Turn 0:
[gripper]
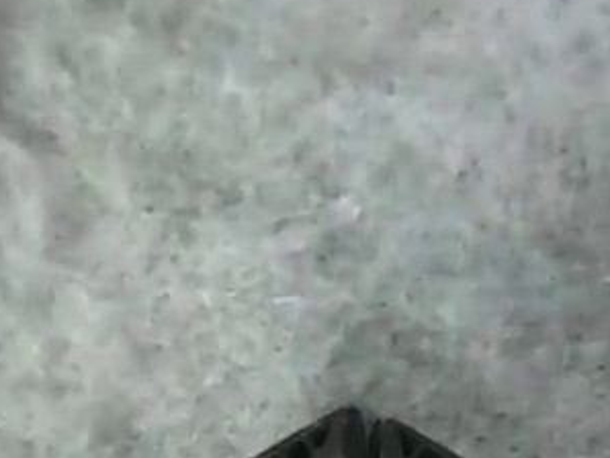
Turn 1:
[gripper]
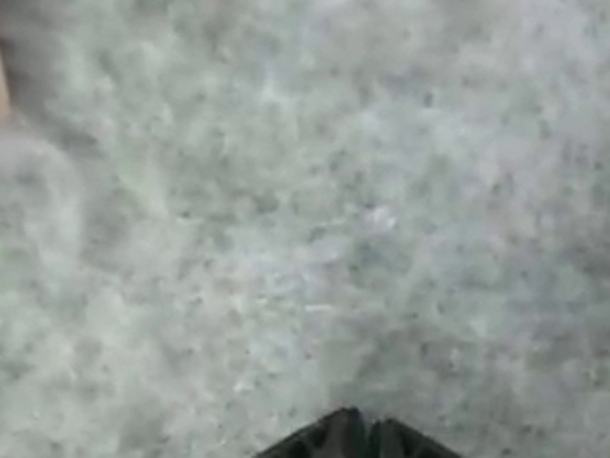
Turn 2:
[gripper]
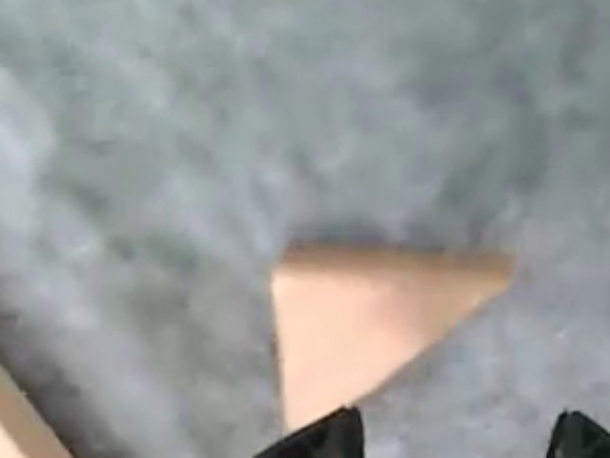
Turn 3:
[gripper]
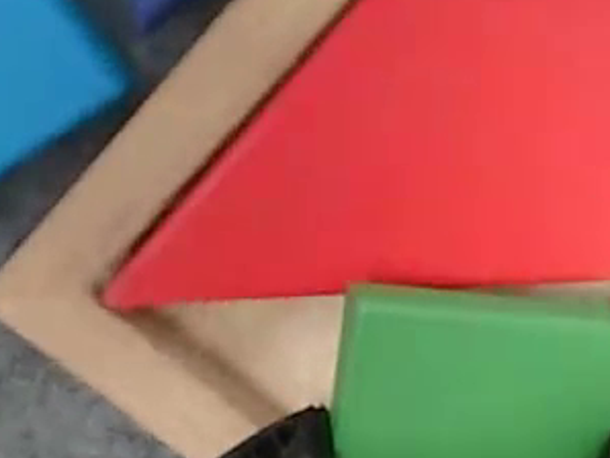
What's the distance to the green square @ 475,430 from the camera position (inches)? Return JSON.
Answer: {"value_in": 4.7}
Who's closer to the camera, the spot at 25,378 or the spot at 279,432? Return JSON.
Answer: {"value": "spot at 279,432"}
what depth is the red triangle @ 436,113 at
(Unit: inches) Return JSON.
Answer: {"value_in": 4.7}
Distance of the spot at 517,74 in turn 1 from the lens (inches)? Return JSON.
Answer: {"value_in": 4.6}
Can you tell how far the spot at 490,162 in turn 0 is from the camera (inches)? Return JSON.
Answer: {"value_in": 4.6}
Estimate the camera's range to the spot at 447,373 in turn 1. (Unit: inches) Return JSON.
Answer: {"value_in": 4.7}
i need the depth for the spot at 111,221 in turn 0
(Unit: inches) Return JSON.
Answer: {"value_in": 4.8}
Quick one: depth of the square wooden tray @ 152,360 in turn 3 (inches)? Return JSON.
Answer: {"value_in": 5.1}
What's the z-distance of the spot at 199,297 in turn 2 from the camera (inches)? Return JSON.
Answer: {"value_in": 5.9}
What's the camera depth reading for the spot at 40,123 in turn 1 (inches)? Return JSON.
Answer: {"value_in": 4.8}
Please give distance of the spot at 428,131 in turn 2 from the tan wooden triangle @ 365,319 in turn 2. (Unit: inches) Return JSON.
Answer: {"value_in": 1.2}
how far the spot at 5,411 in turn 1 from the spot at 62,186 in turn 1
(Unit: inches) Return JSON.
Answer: {"value_in": 1.2}
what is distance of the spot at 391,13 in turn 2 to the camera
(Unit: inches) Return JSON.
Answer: {"value_in": 5.1}
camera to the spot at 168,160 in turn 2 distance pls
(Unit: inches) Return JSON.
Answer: {"value_in": 5.6}
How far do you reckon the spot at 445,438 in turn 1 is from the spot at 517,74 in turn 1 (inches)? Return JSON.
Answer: {"value_in": 1.9}
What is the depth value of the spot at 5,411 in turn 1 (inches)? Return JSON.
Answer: {"value_in": 4.9}
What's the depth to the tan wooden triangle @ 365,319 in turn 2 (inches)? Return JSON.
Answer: {"value_in": 5.5}
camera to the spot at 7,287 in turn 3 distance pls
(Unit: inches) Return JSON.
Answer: {"value_in": 5.0}
